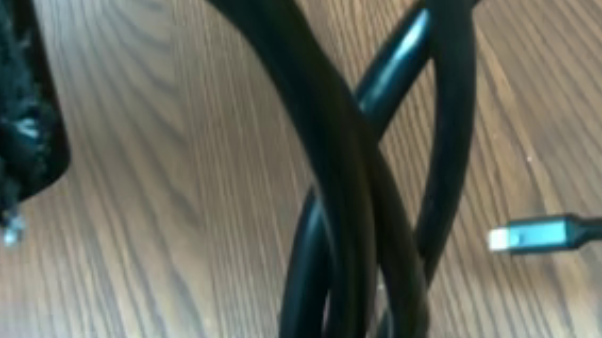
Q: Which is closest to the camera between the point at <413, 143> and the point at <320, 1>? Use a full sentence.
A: Measured from the camera, the closer of the point at <413, 143> and the point at <320, 1> is the point at <413, 143>.
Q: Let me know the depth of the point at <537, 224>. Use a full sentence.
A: The point at <537, 224> lies at roughly 11 inches from the camera.
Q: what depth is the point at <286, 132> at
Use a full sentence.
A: Seen from the camera, the point at <286, 132> lies at a depth of 14 inches.
